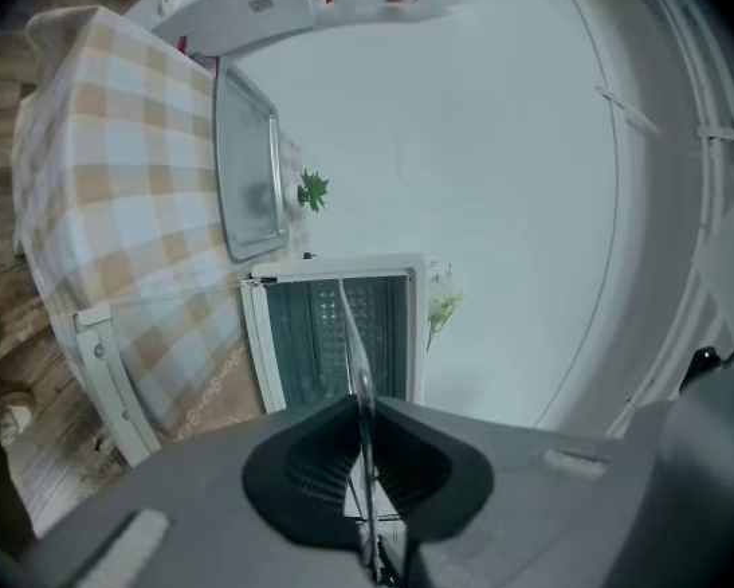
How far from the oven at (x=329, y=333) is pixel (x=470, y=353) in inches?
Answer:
24.4
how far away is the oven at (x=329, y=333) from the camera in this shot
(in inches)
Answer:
20.7
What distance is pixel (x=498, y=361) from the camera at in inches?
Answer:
32.2
